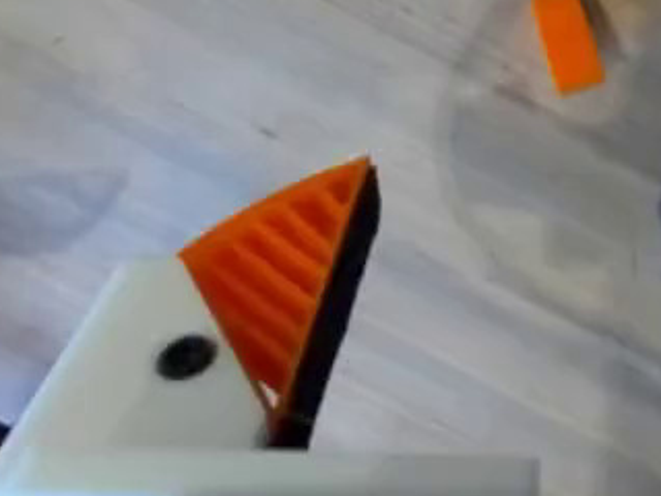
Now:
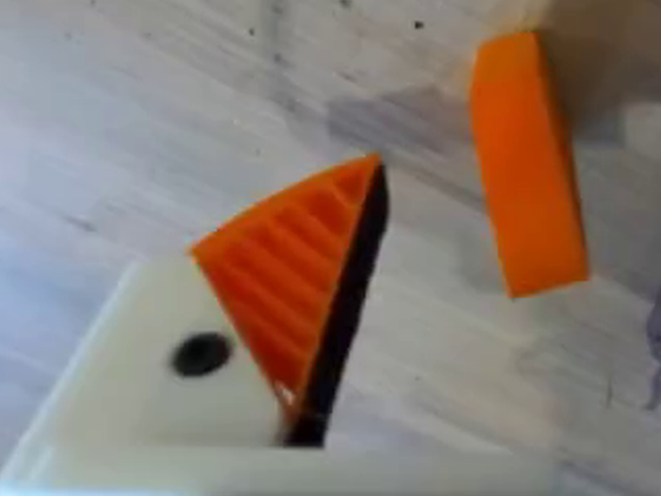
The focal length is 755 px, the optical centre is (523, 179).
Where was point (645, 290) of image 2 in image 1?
[655, 174]
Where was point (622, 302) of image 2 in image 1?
[640, 188]
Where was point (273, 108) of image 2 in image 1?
[399, 42]
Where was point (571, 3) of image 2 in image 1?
out of view
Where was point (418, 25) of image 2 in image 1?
out of view
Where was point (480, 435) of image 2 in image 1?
[538, 298]
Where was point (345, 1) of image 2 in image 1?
out of view
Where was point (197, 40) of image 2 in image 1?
out of view
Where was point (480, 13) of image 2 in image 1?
out of view
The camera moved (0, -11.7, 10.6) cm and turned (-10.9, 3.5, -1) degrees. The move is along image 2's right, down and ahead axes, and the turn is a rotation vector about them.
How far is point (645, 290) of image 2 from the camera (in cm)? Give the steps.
In image 1: (655, 174)
Lens distortion: small
Without the rotation = (655, 174) rotated by (10.9, -3.5, 1) degrees = (611, 31)
Disparity in y = 31 - 290 = -259 px
Pixels from centre = 31 - 179 = -148 px
Depth = (focal length · move down - pixels from centre · move ahead) / disparity = (755 · (-11.7) - (-148) · 10.6) / (-259) = (-8833.5 - (-1568.8)) / (-259) = -7264.7 / (-259) = 28.0 cm
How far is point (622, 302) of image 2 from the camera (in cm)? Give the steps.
In image 1: (640, 188)
Lens distortion: small
Without the rotation = (640, 188) rotated by (10.9, -3.5, 1) degrees = (596, 45)
Disparity in y = 45 - 302 = -257 px
Pixels from centre = 45 - 179 = -134 px
Depth = (focal length · move down - pixels from centre · move ahead) / disparity = (755 · (-11.7) - (-134) · 10.6) / (-257) = (-8833.5 - (-1420.4)) / (-257) = -7413.1 / (-257) = 28.8 cm
